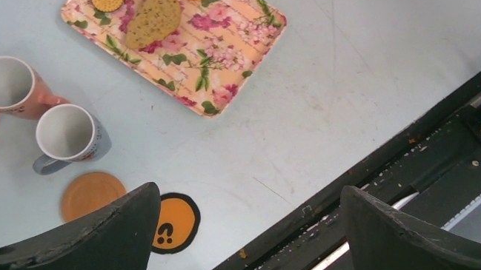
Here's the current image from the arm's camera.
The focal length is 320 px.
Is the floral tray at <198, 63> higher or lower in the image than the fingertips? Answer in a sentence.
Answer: In the image, the floral tray at <198, 63> appears higher than the fingertips.
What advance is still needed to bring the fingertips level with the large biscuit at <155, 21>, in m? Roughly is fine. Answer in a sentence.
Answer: Depth-wise, along the approach, the large biscuit at <155, 21> lies in front of the fingers by 0.38 meters.
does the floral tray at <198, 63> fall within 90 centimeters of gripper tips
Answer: Yes
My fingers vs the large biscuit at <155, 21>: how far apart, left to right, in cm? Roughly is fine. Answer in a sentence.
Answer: Seen from the wrist camera, the large biscuit at <155, 21> is offset from the fingertips by 14 centimeters to the left.
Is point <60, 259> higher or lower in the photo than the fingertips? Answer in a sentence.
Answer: In the photo, point <60, 259> appears lower than the fingertips.
